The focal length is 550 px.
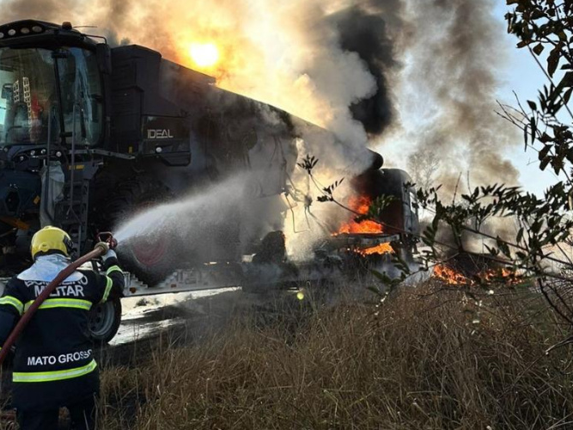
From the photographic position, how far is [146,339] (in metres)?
8.06

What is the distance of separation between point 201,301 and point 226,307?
278 centimetres

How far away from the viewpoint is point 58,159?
7404 millimetres

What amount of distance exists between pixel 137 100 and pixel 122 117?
347 millimetres

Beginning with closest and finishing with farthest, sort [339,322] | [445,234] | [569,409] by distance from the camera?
[445,234] → [569,409] → [339,322]

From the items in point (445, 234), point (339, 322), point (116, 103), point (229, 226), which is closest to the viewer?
point (445, 234)

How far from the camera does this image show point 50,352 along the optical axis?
312 cm

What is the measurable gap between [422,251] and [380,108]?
14.6 meters

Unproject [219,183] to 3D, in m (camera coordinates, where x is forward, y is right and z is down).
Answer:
(10.19, -1.25, -0.58)

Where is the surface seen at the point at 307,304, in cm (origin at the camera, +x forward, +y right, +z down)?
(644, 25, 105)

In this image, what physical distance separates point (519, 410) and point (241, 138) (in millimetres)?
8084

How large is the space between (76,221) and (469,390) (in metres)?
5.45

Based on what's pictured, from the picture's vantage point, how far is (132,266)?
317 inches

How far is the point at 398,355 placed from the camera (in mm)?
3830

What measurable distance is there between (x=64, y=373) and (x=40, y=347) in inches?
8.1

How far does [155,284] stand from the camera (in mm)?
8364

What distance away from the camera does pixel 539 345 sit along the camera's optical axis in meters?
3.45

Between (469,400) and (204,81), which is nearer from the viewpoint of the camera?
(469,400)

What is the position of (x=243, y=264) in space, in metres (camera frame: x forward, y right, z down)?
(10.42, -0.82, 0.94)

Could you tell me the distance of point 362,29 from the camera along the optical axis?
1604cm

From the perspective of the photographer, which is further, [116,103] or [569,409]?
[116,103]

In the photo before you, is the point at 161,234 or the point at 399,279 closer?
the point at 399,279

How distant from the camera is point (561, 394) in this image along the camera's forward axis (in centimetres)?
302
